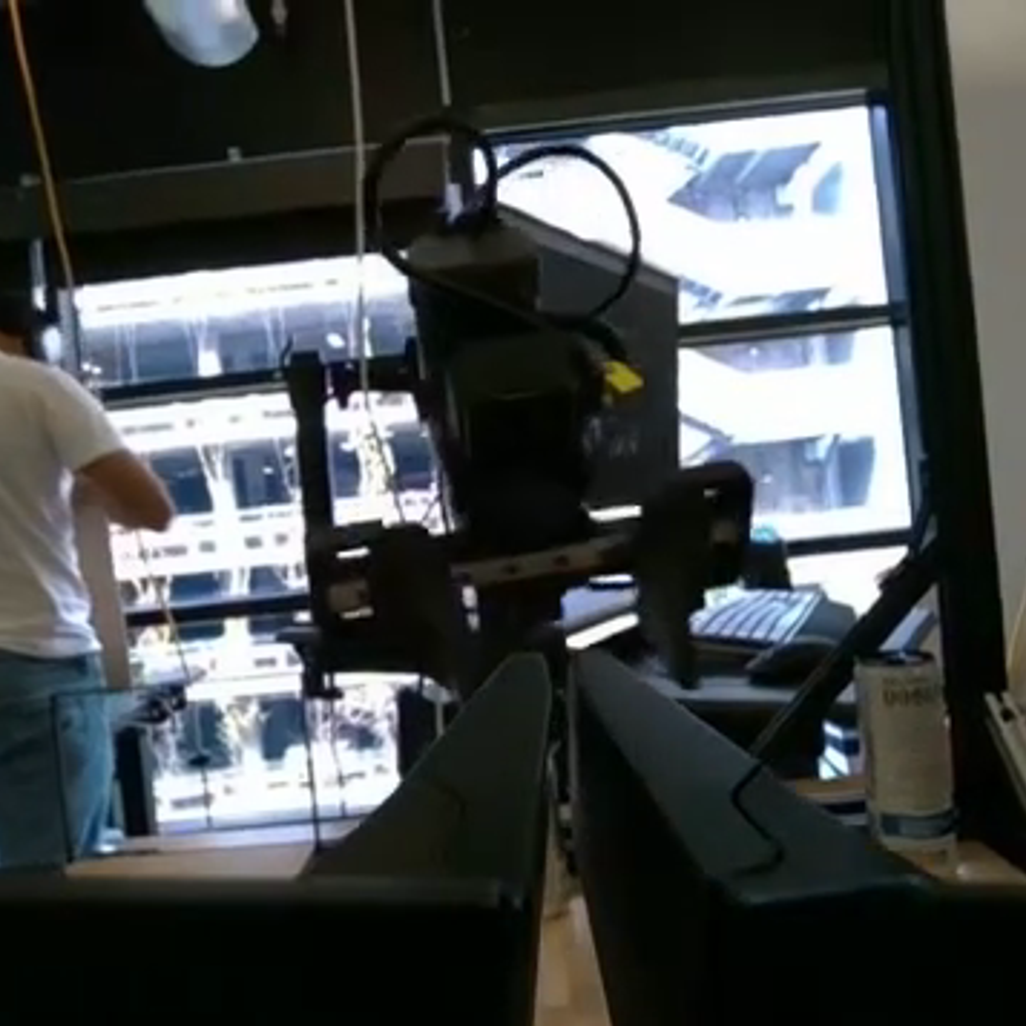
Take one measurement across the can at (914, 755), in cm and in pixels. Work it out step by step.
True span ≈ 5.7 cm
Opposite edges: (863, 761), (948, 752)
Apparent span = √((948 − 863)² + (761 − 752)²) = 85 px
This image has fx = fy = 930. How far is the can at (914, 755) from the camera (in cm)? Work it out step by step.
Depth = focal length × true span / apparent span = 930 × 5.7 / 85 = 62.4 cm
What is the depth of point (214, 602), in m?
3.28
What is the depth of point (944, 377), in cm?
67.6
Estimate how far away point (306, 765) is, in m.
3.26
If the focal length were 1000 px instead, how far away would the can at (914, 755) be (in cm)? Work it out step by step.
Depth = focal length × true span / apparent span = 1000 × 5.7 / 85 = 67.1 cm
